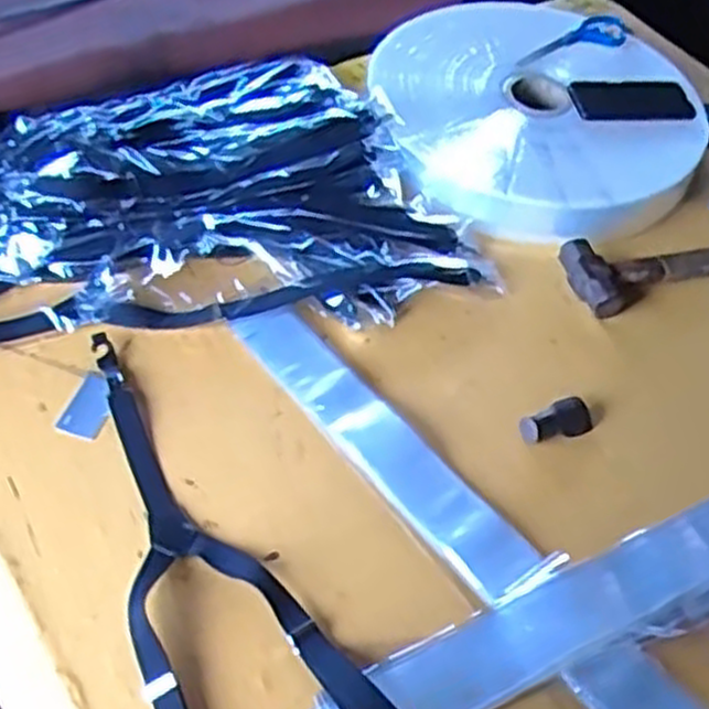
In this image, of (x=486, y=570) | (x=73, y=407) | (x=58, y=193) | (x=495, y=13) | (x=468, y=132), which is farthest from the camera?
(x=495, y=13)

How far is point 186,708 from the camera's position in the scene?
687 millimetres

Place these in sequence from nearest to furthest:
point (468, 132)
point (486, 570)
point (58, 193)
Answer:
point (486, 570) < point (58, 193) < point (468, 132)

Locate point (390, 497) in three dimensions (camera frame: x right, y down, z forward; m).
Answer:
(0.035, 0.136, 0.815)

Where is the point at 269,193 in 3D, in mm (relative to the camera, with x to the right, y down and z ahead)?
(-96, -182, 1003)

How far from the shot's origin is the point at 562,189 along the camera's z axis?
102.8 centimetres

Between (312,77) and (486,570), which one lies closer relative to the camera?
(486,570)

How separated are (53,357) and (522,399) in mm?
479

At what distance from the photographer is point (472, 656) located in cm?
70.8

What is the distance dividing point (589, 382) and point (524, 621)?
28.9 cm

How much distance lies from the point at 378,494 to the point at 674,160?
1.878 ft

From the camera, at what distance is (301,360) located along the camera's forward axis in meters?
0.91

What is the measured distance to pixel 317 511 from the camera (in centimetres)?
79.6

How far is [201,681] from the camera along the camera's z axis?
2.296 ft

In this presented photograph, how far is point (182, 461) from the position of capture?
830mm

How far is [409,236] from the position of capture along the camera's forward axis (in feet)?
3.35

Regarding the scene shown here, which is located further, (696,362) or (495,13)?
(495,13)

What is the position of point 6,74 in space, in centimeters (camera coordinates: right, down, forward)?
(-46.5, -37.3, 120.9)

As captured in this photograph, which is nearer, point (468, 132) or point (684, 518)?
point (684, 518)

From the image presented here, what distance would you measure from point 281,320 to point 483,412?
0.780 feet

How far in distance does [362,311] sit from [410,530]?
0.27 m

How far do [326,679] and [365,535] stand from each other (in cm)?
13.4

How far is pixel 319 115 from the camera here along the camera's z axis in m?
1.06
